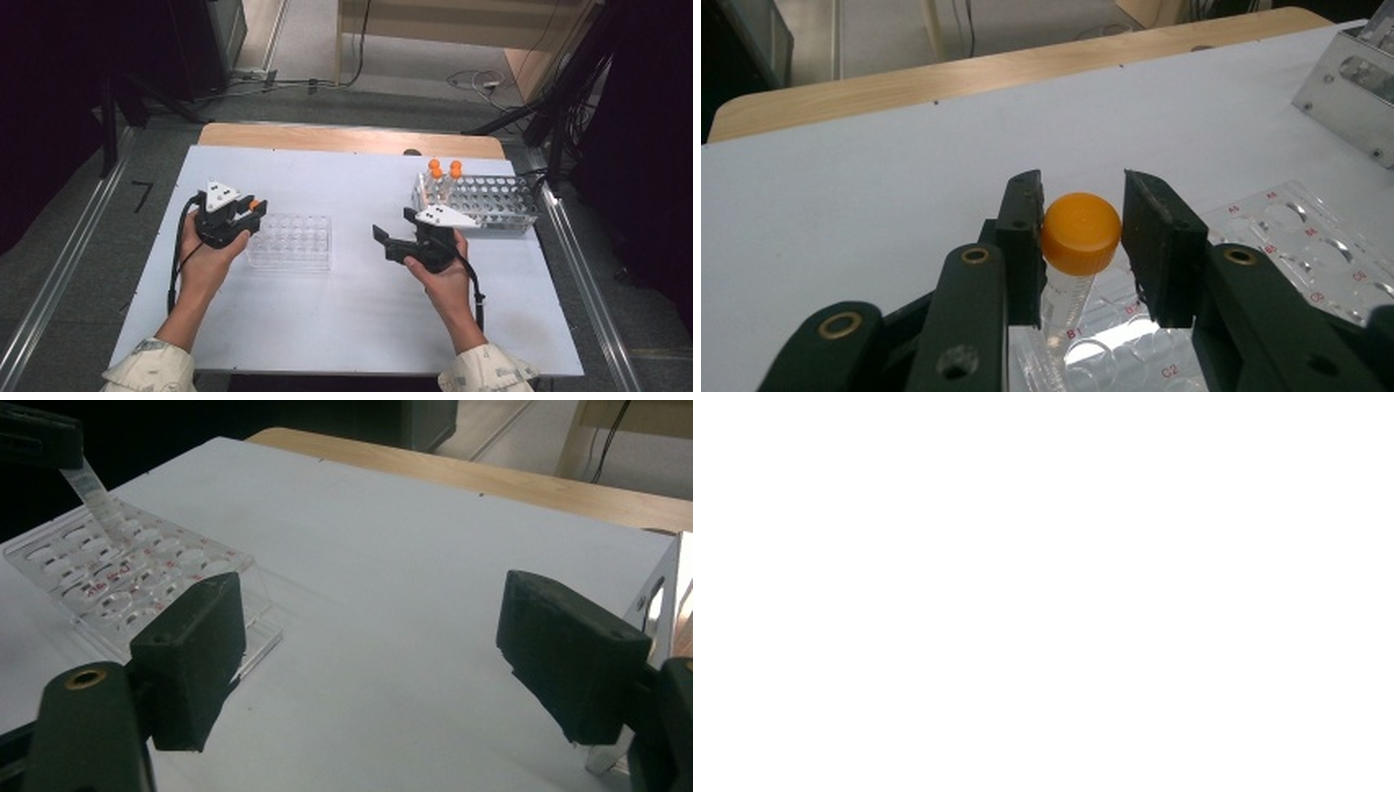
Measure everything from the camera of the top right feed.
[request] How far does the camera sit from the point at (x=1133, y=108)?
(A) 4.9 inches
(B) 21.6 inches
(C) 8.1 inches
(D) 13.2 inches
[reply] (D)
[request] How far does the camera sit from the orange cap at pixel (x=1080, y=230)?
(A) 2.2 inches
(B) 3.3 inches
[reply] (B)
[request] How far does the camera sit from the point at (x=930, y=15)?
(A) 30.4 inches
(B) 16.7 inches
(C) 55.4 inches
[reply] (C)
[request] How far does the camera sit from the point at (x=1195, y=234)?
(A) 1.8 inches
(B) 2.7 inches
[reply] (B)
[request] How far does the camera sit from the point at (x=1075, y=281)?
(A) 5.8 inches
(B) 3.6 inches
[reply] (B)
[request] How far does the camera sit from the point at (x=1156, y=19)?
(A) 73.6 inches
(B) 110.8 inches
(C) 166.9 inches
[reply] (A)
